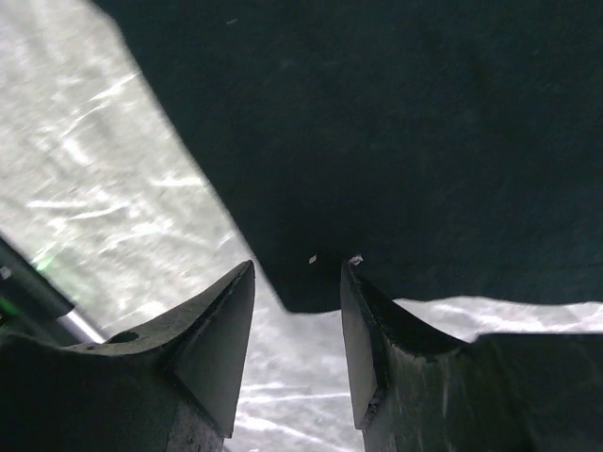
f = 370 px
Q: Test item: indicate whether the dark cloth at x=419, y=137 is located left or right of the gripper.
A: right
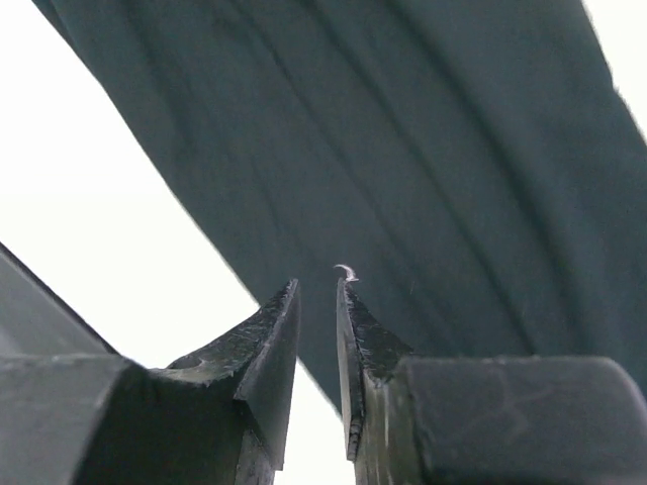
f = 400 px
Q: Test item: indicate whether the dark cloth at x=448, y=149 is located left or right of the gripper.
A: right
